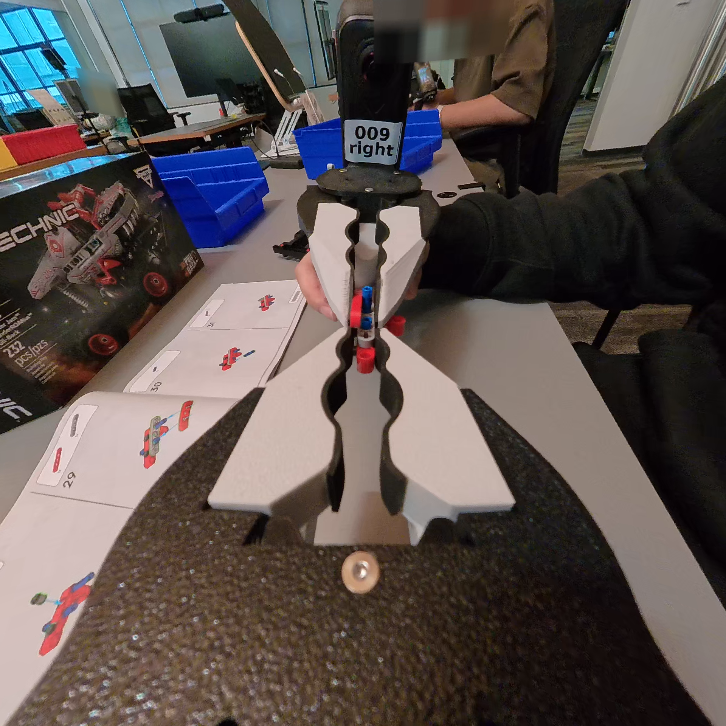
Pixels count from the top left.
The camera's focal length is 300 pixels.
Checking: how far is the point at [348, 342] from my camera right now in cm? Approximately 12.6 centimetres
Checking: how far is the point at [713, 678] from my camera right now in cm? Approximately 11.2 centimetres
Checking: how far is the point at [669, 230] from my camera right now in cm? Approximately 25.0 centimetres
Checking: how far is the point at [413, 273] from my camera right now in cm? Approximately 15.9 centimetres
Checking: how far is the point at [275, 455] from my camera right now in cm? Approximately 7.4 centimetres
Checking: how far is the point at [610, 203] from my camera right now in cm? Approximately 27.2 centimetres
